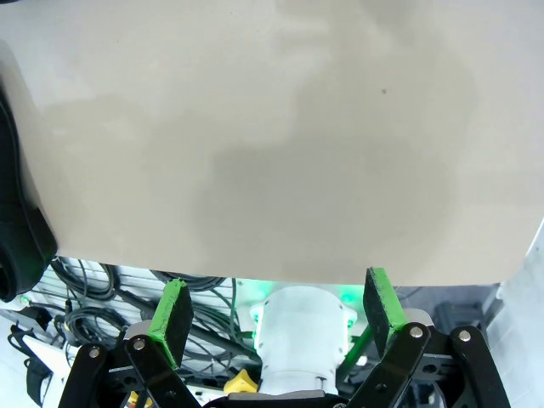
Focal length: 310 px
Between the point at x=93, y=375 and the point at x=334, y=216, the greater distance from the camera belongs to the point at x=334, y=216.
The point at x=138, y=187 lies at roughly 0.252 meters from the camera.
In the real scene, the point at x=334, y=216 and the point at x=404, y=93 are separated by 0.110 meters, point to point.
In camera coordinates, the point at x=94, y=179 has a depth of 0.253 meters.
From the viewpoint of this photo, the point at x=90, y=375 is 0.075 meters away.
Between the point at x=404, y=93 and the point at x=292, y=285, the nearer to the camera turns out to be the point at x=404, y=93.
